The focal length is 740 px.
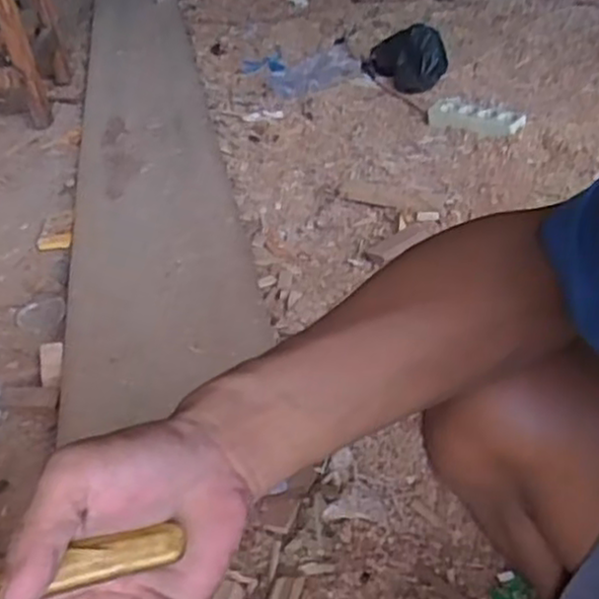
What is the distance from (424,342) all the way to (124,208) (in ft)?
3.317

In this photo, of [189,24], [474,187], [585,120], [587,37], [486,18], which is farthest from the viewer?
[189,24]

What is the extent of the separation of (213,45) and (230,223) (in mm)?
1093

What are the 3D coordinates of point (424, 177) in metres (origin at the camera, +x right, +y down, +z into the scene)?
(0.233, -0.228, 1.374)

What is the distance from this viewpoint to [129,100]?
1669 millimetres

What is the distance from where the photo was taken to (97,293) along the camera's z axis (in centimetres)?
111.7

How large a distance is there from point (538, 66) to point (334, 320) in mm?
1507

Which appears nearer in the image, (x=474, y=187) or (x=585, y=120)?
(x=474, y=187)

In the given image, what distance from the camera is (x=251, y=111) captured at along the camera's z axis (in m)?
1.713

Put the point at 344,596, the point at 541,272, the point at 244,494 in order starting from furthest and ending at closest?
1. the point at 344,596
2. the point at 541,272
3. the point at 244,494

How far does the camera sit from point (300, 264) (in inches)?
48.15

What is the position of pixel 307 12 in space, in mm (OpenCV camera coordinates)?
(24, -886, 2257)

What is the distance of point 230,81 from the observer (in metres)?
1.876

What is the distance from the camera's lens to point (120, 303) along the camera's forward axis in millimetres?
1082

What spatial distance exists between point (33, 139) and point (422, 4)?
1235 millimetres

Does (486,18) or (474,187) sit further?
(486,18)

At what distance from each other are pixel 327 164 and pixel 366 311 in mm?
1139

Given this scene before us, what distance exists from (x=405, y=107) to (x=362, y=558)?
3.697 feet

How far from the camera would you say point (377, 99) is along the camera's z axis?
1697mm

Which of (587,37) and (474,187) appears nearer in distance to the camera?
(474,187)

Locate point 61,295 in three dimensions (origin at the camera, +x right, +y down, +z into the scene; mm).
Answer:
(-370, -6, 1153)

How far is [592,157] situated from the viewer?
1.349m

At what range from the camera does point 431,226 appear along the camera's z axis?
1240 millimetres
